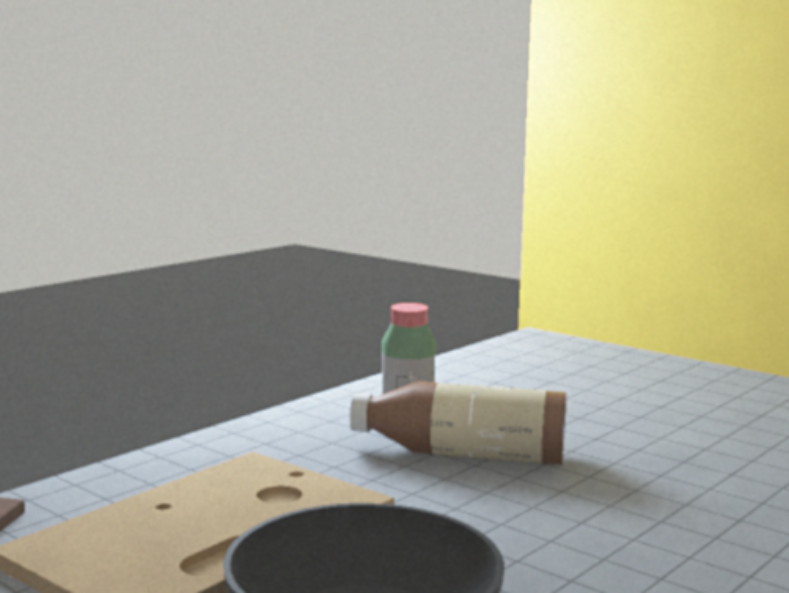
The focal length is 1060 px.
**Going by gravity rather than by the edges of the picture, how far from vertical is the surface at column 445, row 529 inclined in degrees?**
10

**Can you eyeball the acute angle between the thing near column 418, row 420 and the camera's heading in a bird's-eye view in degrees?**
79

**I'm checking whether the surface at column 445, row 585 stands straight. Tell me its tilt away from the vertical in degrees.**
53

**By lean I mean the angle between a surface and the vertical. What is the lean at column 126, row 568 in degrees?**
90

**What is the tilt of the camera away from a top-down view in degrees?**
78

